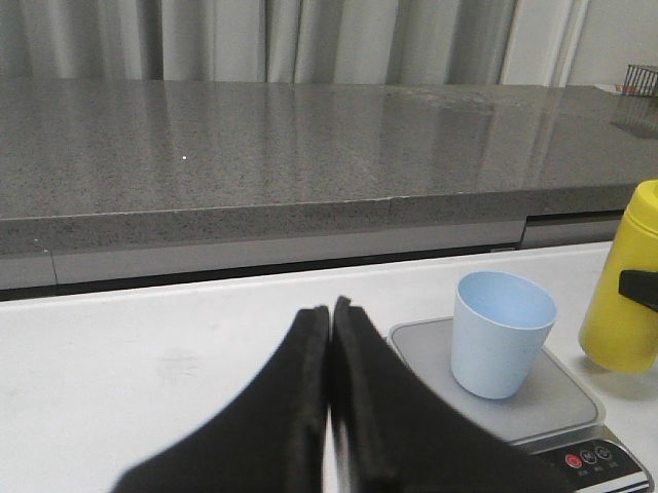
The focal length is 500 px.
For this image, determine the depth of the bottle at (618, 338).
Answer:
approx. 43.0 cm
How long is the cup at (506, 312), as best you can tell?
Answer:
approx. 9.8 cm
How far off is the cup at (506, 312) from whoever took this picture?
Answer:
approx. 41.2 cm
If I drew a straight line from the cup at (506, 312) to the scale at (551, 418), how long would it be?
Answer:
approx. 8.5 cm
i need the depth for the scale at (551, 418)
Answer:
approx. 39.2 cm
